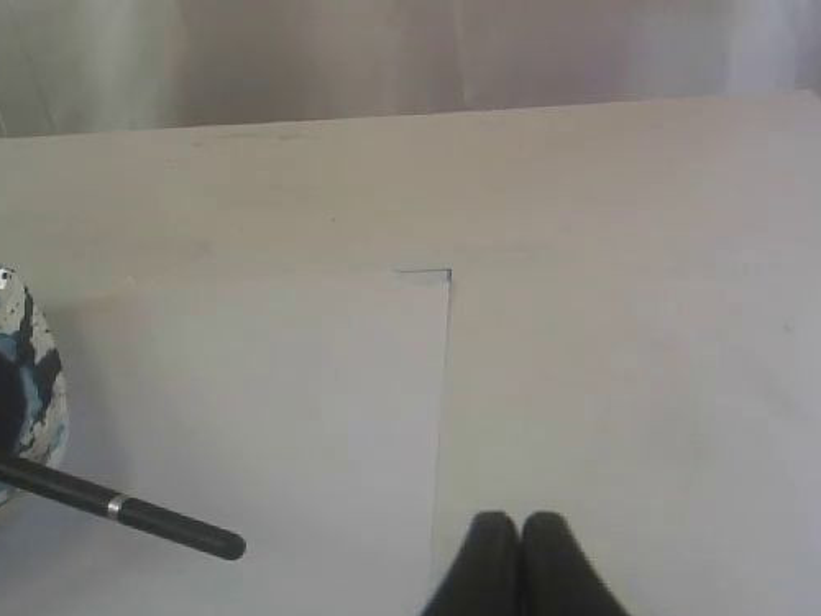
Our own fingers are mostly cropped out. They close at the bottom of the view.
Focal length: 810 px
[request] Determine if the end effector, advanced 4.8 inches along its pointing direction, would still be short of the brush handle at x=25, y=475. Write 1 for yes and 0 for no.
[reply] 1
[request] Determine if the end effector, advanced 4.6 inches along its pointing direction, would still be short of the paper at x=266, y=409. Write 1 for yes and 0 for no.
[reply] 1
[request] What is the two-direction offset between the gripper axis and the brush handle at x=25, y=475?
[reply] Shift 17.9 centimeters to the left and 7.4 centimeters down.
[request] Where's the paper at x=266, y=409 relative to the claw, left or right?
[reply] Should be left.
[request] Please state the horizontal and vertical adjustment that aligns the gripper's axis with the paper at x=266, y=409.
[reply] To line the gripper up with the paper at x=266, y=409 in its own frame, it should move 11.4 centimeters to the left and 8.7 centimeters down.
